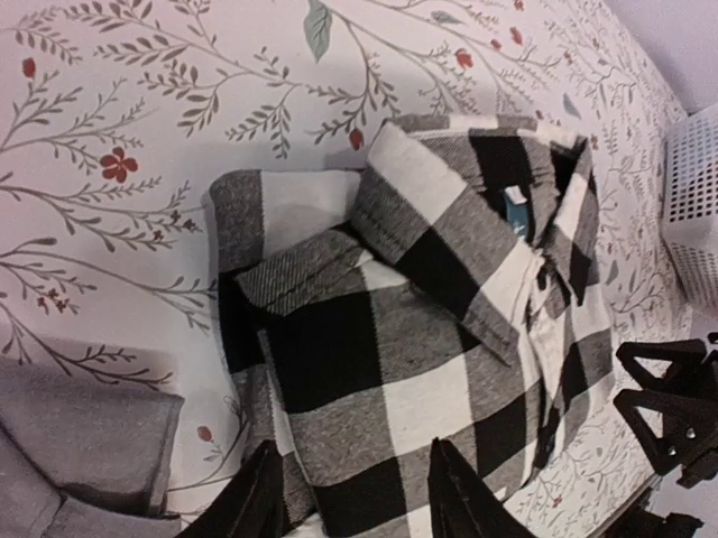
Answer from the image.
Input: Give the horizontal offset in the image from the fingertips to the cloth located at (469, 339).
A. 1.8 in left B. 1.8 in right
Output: B. 1.8 in right
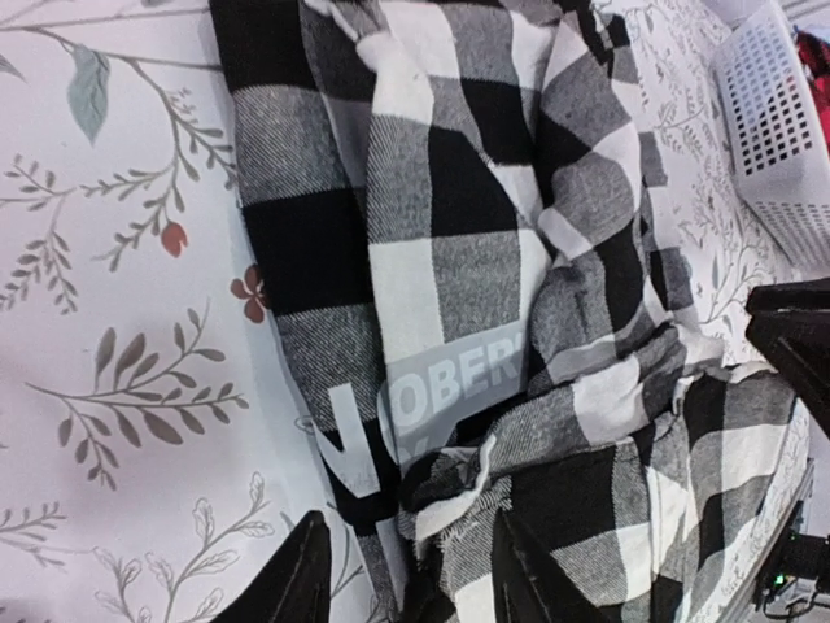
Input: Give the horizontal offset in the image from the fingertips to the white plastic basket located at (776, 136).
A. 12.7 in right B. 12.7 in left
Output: A. 12.7 in right
